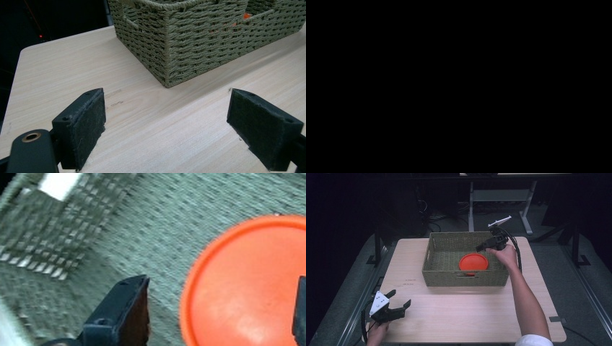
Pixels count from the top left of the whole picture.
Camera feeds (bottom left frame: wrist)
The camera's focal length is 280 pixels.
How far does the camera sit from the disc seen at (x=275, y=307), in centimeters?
20.8 centimetres.

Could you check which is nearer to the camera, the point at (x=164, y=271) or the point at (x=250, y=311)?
The point at (x=250, y=311).

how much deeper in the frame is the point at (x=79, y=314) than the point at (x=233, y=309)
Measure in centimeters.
7.7 centimetres.

